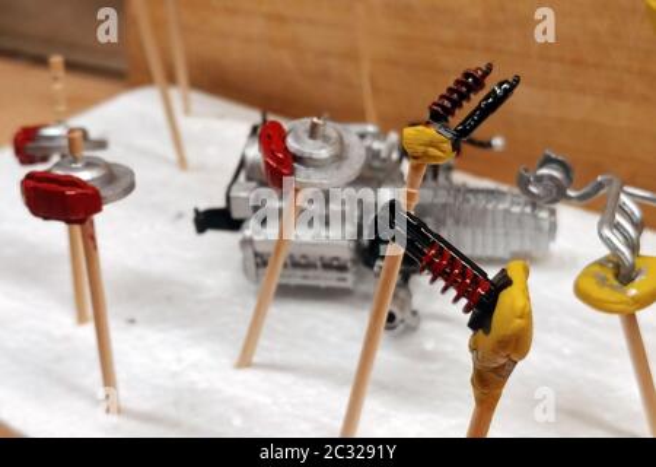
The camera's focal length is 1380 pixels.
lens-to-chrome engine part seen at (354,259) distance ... 23.6 cm
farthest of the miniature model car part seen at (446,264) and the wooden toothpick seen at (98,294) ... the wooden toothpick
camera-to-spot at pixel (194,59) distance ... 31.2 cm
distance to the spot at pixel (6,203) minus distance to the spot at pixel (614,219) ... 7.3 cm
